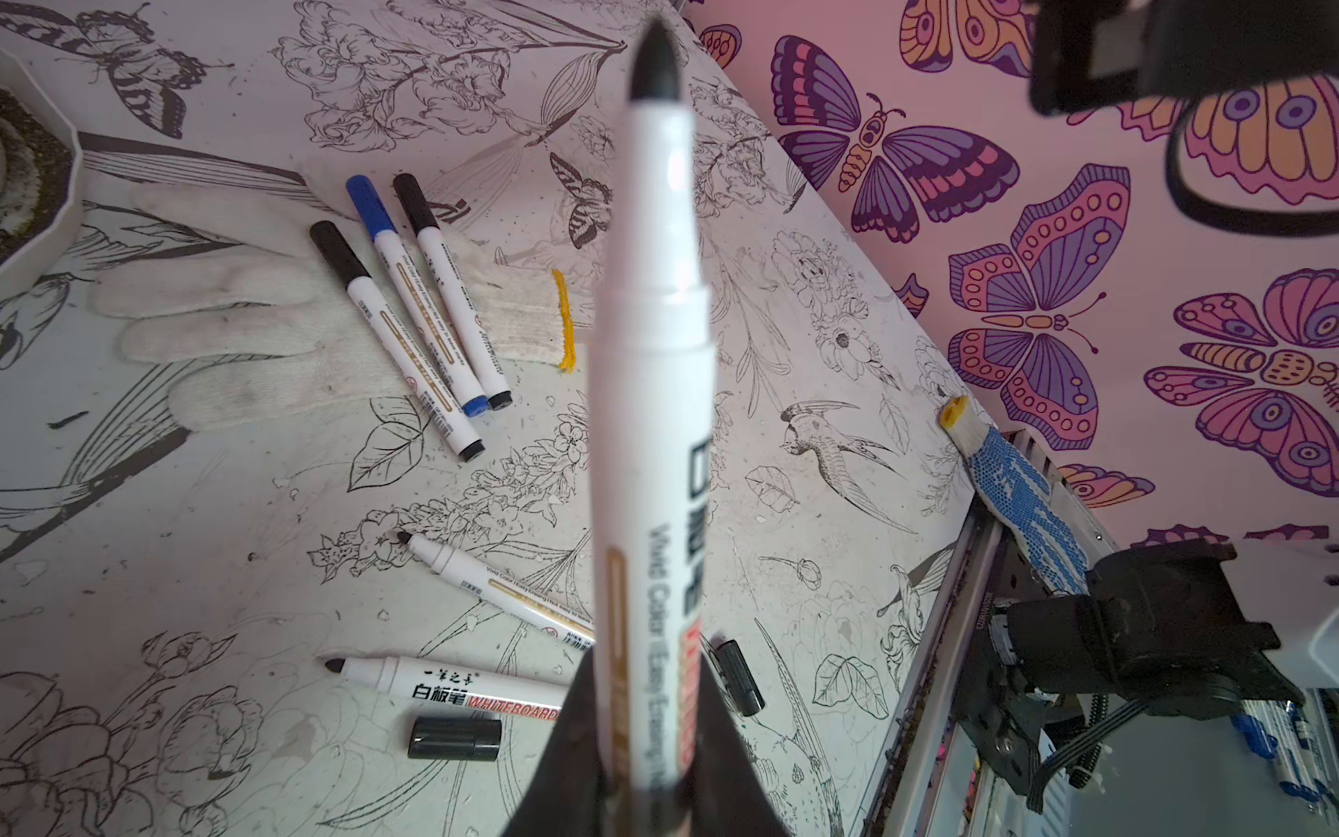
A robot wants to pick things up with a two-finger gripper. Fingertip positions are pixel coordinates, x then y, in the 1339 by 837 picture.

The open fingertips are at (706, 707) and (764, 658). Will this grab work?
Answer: Yes

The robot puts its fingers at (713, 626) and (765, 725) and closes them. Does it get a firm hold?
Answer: Yes

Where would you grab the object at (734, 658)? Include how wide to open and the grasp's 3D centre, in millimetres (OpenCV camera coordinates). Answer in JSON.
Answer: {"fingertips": [[714, 698], [752, 661]], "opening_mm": 34, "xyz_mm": [50, 143, 266]}

